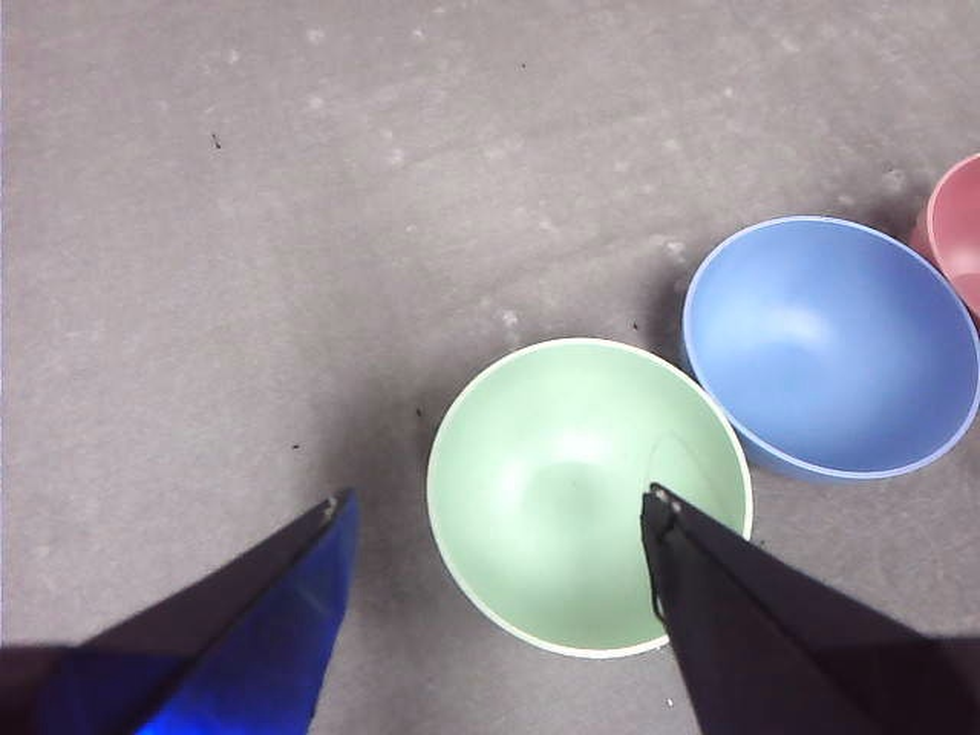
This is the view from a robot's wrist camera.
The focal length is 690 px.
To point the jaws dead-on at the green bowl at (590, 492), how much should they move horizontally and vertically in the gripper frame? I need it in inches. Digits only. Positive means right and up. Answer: (+2.0, -5.2)
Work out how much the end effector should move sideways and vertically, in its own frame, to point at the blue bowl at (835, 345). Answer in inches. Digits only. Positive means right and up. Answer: (+8.0, -2.5)
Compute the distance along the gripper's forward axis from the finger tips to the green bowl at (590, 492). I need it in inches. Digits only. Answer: 9.0
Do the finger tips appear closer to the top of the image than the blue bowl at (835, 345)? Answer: no
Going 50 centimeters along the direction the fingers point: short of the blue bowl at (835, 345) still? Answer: no
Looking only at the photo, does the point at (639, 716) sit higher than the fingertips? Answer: no
